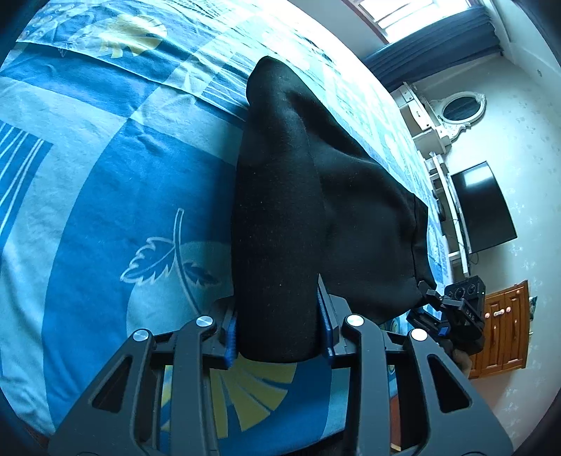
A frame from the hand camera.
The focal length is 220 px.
So how far away from us is the surface at (317, 235) in this picture?
Options: 21.5 centimeters | 11.2 centimeters | 41.2 centimeters | 79.1 centimeters
Answer: 11.2 centimeters
Between the surface at (187, 294) and the surface at (147, 80), what's the distance?
Options: 85.9 centimeters | 17.9 centimeters | 39.2 centimeters
Answer: 17.9 centimeters
Find out if the surface at (453, 266) is farther than 60 centimeters from the camera
Options: No | Yes
Answer: Yes
